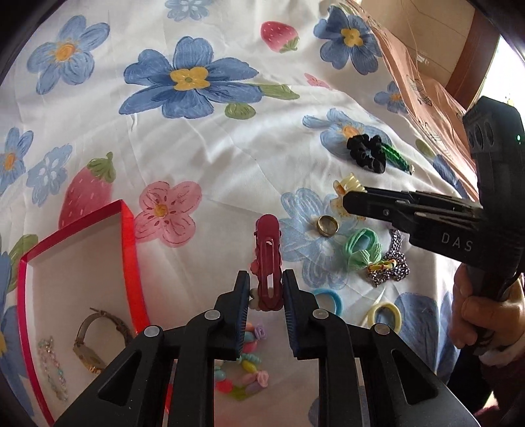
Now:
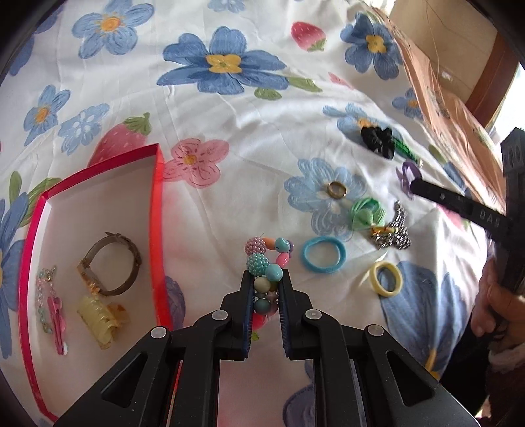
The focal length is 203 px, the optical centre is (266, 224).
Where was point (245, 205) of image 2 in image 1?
[228, 265]
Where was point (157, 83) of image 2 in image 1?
[120, 111]
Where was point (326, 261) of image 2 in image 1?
hidden
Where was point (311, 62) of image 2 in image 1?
[284, 64]
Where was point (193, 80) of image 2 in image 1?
[157, 103]
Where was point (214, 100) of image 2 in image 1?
[180, 127]
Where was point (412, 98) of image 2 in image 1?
[395, 91]
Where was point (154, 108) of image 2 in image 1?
[117, 145]
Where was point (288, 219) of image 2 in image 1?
hidden
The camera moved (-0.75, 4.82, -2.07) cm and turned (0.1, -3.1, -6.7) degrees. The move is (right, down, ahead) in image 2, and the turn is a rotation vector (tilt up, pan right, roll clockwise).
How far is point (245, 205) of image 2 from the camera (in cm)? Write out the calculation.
Same point in image 1: (228, 265)
Lens distortion: small
Without the rotation = (228, 265) rotated by (-0.1, 3.1, 6.7) degrees = (235, 261)
Parallax in y = 261 - 205 = 56 px
Pixels from centre = 261 - 224 = 37 px
Depth = (focal length * move down - pixels from centre * move ahead) / parallax = (203 * 4.82 - 37 * (-2.07)) / 56 = (978.46 - (-76.59)) / 56 = 1055.05 / 56 = 18.8 cm
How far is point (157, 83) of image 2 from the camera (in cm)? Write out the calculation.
Same point in image 1: (120, 111)
Lens distortion: too large to triangulate
Estimated depth: about 27.5 cm
